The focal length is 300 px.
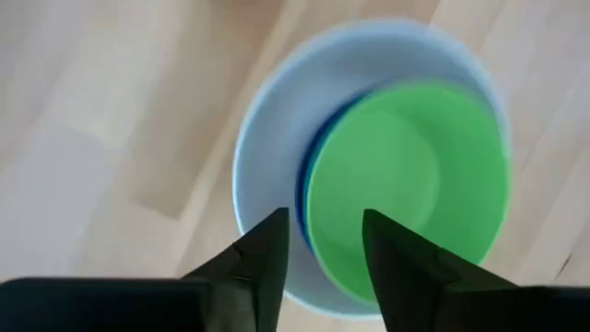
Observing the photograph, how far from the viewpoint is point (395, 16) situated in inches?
7.90

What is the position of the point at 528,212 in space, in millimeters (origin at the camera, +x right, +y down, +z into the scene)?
(199, 38, 255)

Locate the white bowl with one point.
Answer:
(253, 158)

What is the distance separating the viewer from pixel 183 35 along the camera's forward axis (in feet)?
0.570

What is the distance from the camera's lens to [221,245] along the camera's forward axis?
199mm

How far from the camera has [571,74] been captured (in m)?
0.241

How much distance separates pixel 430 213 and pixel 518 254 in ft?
0.449

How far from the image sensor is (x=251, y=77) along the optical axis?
0.186 metres

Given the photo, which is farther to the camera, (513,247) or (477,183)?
(513,247)

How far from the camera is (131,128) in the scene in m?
0.175

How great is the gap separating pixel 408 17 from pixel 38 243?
27.4 centimetres

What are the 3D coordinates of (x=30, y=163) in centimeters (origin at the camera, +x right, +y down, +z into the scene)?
(-15.1, -0.3, 16.7)

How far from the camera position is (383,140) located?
7.09 inches

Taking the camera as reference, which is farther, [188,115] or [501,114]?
[501,114]

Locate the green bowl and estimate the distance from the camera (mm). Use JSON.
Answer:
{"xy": [405, 184], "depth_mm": 188}

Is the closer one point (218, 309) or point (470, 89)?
point (218, 309)

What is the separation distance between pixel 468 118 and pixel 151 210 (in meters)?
0.193

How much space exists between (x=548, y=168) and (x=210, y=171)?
277 millimetres

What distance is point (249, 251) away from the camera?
7.1cm
